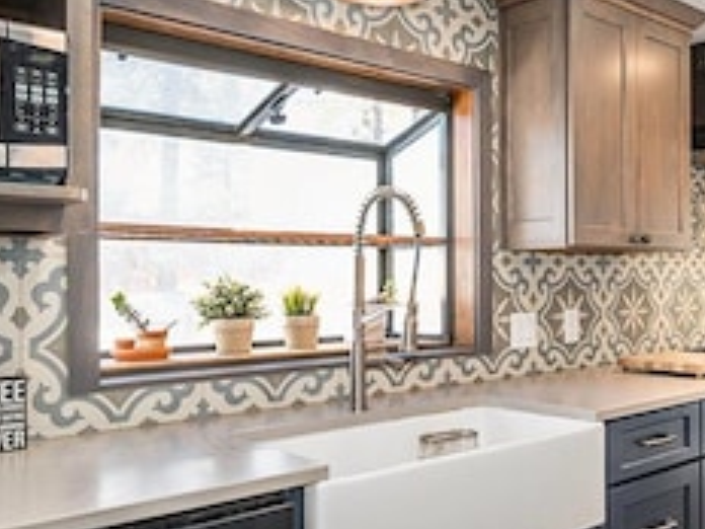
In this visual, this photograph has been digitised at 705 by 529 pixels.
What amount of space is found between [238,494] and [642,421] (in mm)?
1329

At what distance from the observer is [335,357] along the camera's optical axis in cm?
266

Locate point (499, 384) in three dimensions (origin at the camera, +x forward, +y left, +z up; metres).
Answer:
(2.94, -0.54, -0.43)

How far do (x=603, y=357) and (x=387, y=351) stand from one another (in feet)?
3.69

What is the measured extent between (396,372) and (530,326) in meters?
0.64

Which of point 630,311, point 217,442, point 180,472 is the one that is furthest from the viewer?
point 630,311

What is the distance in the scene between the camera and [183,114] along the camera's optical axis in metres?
2.58

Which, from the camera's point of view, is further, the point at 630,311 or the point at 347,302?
the point at 630,311

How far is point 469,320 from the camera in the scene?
2.99 metres

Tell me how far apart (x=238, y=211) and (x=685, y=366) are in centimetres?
169

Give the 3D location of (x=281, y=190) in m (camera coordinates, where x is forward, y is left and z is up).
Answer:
(2.77, 0.20, 0.23)

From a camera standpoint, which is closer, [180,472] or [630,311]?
[180,472]

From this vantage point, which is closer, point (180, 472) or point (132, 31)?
point (180, 472)

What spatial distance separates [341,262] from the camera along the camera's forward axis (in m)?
2.89

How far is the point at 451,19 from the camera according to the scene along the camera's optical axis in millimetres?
2958

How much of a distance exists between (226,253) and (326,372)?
46 cm

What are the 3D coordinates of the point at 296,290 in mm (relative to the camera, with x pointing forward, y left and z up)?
(2701, 149, -83)

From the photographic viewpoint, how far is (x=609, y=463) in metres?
2.30

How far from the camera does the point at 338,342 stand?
2813 millimetres

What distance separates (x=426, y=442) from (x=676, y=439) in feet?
2.62

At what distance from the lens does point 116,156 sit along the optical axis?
246 cm

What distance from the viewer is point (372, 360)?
106 inches

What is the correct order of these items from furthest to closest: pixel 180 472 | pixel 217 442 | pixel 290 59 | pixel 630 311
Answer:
pixel 630 311, pixel 290 59, pixel 217 442, pixel 180 472
